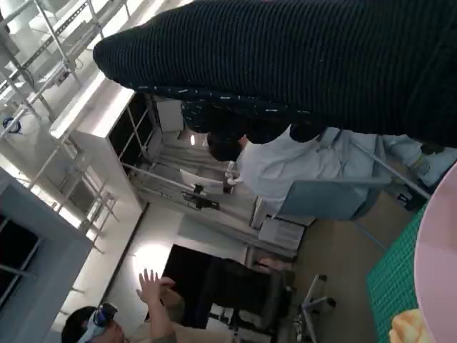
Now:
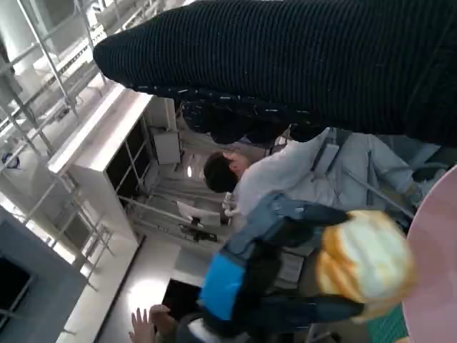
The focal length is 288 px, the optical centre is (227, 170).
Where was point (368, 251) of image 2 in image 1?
moved
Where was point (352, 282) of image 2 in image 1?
moved
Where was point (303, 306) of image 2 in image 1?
moved
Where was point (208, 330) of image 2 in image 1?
moved
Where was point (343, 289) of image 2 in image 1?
moved
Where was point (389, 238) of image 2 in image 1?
moved
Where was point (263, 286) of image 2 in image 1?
moved
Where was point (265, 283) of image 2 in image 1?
moved
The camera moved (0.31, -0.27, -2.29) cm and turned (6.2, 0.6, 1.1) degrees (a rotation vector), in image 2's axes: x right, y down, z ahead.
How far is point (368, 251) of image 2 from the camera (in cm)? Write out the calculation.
In image 1: it moved, so can't triangulate
Depth by eye ≈ 17.2 cm
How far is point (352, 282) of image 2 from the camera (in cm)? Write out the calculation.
In image 1: it moved, so can't triangulate
Depth by eye ≈ 17.6 cm
